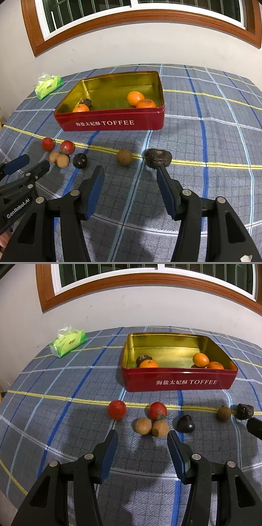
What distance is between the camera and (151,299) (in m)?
0.500

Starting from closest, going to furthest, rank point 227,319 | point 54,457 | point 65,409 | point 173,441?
point 173,441 → point 54,457 → point 65,409 → point 227,319

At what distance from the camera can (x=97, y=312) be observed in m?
0.578

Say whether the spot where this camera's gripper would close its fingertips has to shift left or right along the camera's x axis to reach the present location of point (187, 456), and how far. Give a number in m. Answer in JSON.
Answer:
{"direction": "right", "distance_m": 0.028}

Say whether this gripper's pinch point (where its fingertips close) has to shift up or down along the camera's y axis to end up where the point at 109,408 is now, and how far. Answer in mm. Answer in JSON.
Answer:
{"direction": "up", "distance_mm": 21}

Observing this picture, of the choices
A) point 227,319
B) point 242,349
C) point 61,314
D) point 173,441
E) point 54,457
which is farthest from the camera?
point 61,314

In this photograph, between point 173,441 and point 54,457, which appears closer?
point 173,441

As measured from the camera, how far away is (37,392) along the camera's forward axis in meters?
0.274

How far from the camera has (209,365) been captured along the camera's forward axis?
0.226 metres

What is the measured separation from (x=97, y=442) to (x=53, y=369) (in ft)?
0.995

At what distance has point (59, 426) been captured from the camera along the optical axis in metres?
0.194

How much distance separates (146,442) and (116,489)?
0.254ft

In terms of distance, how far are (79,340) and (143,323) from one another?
1.230 feet

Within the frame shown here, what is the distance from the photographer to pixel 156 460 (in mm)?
142

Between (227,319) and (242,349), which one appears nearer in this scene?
(242,349)

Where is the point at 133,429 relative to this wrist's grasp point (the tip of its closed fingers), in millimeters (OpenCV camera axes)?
(-8, 10, 50)

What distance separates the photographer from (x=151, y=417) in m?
0.175

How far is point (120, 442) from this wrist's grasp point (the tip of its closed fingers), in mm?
53

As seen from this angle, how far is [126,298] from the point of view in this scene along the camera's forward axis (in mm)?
510

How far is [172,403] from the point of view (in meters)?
0.198

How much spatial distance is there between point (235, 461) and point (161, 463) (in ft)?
0.389

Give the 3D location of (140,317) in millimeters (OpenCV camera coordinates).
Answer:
(45, -422, 583)

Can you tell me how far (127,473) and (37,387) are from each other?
336 millimetres

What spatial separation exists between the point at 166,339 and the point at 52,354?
1.425ft

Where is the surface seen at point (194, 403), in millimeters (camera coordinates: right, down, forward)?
(109, 14, 194)

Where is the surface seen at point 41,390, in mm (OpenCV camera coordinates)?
(-247, -17, 278)
